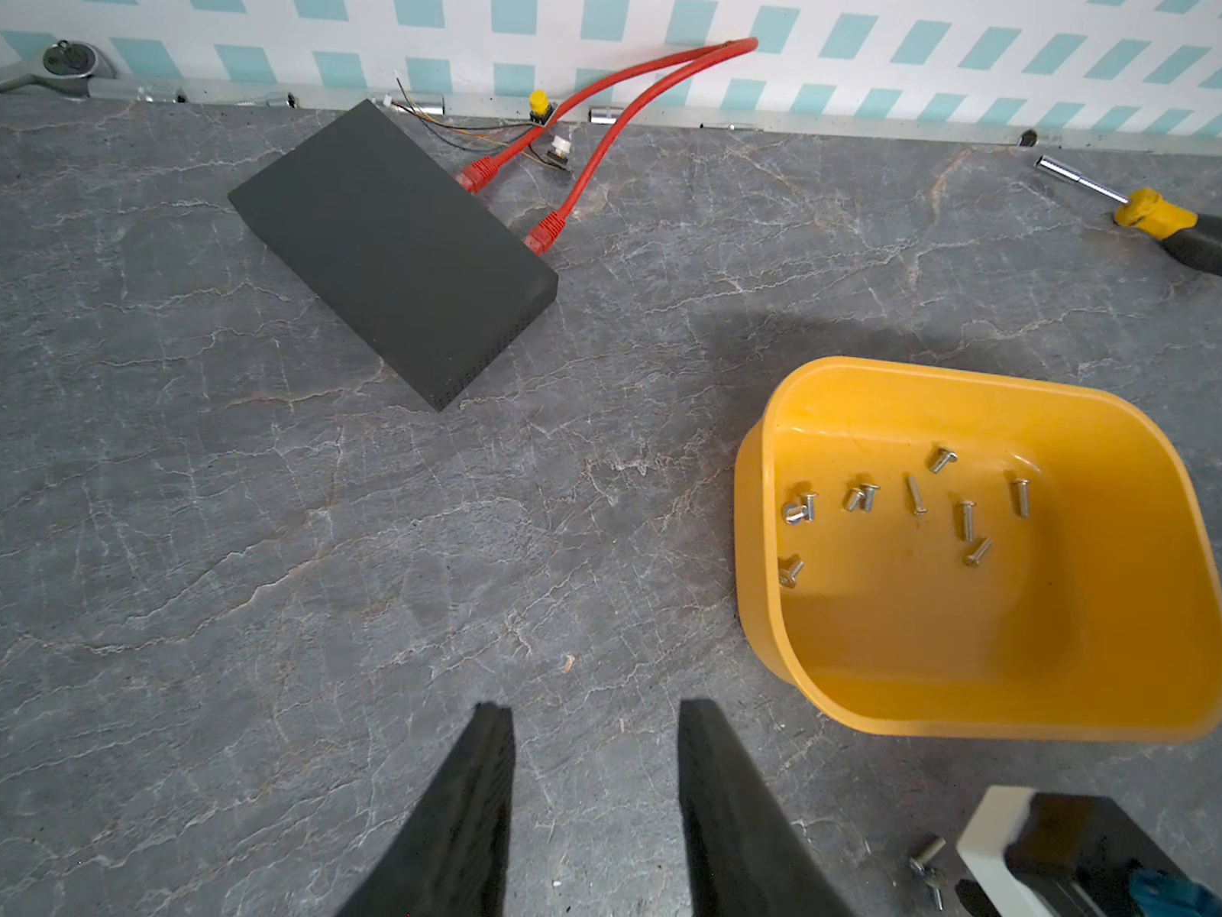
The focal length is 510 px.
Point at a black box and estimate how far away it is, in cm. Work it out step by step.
Position in the image: (389, 245)
Opposite edges: (295, 147), (503, 349)
Size in the image = √((503 − 295)² + (349 − 147)²) = 290 px
Physical size ≈ 16.1 cm
Distance from the camera = focal length × physical size / size in the image = 510 × 16.1 / 290 = 28.3 cm
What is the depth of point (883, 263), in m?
0.371
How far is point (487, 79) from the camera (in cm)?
37.3
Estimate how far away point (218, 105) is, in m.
0.322
